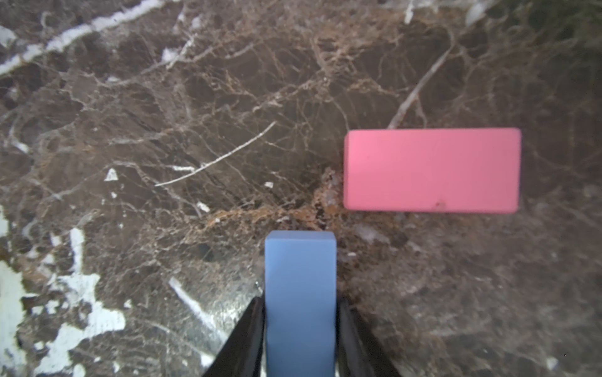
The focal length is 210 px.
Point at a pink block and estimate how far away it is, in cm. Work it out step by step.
Pixel: (417, 170)
Endpoints: (344, 168), (519, 170)
Apparent size = √((519 - 344)² + (170 - 168)²) = 175 px
Physical size ≈ 6.2 cm
Distance from the camera = focal length · physical size / apparent size = 210 · 6.2 / 175 = 7.4 cm
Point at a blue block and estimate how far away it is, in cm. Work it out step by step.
Pixel: (299, 253)
Endpoints: (265, 303), (335, 303)
Apparent size = 335 - 265 = 70 px
Physical size ≈ 2.8 cm
Distance from the camera = focal length · physical size / apparent size = 210 · 2.8 / 70 = 8.4 cm
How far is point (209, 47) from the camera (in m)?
0.100
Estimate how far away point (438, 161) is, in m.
0.078
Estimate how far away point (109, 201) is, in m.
0.108
